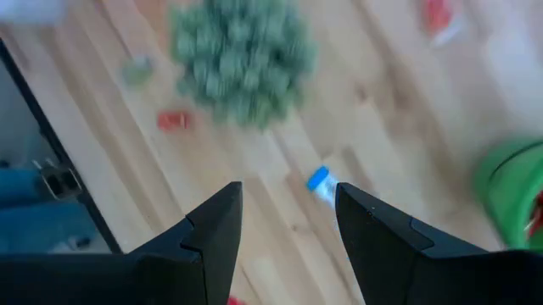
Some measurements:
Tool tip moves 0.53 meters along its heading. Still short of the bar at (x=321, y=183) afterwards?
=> No.
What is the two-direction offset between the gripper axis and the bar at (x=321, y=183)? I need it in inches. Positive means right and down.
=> +2.2, +4.4
